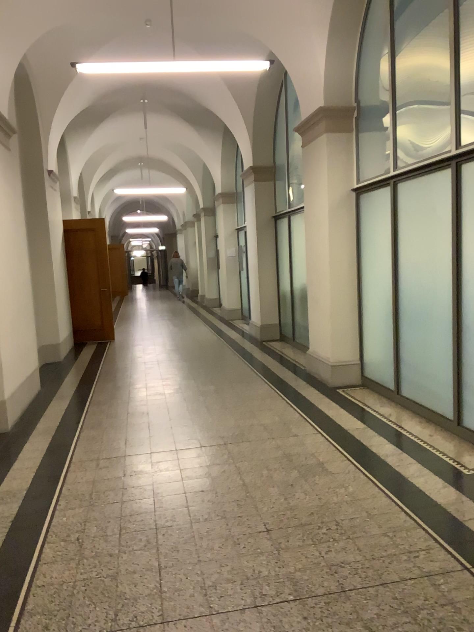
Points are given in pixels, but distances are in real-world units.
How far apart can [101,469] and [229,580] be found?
1649mm

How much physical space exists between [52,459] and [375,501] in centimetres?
241

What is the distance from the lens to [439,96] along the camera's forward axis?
4.03 m

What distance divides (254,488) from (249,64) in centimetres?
321

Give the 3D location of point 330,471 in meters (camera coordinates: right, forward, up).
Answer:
(0.64, 3.62, -1.08)

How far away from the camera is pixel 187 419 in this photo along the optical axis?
15.9ft

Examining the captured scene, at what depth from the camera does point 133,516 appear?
3.12 meters

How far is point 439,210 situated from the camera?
4.27m

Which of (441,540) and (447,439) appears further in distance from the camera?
(447,439)

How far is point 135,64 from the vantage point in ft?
13.1

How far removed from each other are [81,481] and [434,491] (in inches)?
91.3

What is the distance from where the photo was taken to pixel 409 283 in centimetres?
483

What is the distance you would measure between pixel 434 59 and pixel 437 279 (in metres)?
1.71

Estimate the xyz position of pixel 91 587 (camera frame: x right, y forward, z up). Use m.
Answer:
(-0.69, 2.46, -1.28)

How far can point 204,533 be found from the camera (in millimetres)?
2889

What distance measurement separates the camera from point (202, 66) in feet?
13.3

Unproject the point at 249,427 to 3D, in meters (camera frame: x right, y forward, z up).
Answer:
(0.10, 4.61, -0.99)

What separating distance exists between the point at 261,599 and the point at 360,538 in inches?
27.8

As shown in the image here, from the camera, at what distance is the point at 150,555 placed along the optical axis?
2701 millimetres
